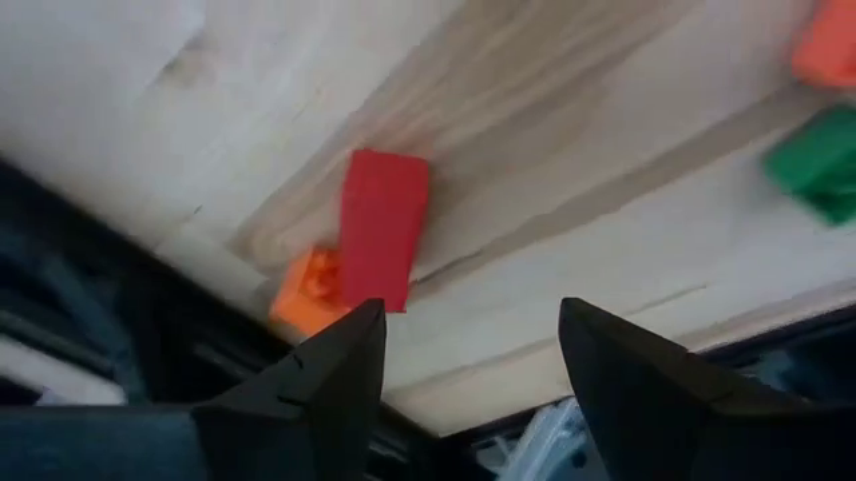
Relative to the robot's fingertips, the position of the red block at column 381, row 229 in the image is higher.
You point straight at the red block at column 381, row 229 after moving 2.9 cm to the left and 0.5 cm up.
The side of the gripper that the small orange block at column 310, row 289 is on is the left.
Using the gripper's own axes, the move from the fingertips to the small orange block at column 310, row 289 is 6.3 cm to the left, 2.7 cm down and 7.5 cm forward.
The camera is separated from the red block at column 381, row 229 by 16.4 cm.
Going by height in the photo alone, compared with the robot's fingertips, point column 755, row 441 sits lower.
